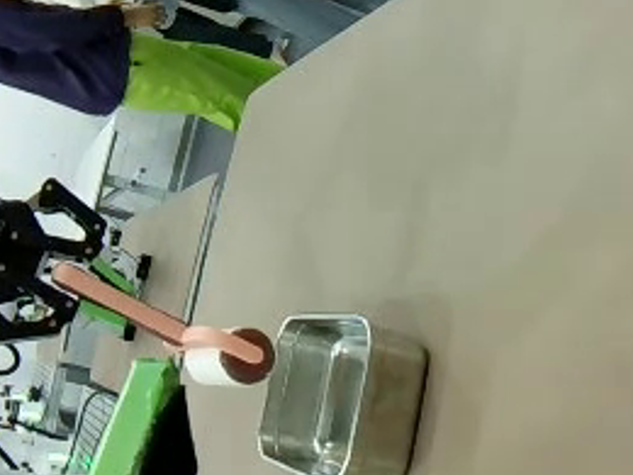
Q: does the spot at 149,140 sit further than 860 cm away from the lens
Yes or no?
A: no
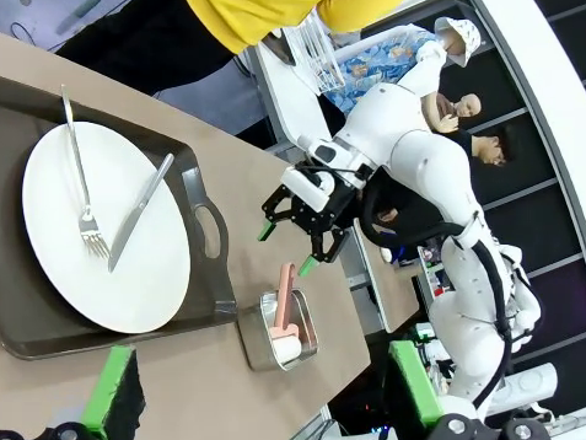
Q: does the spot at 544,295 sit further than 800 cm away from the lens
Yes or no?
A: no
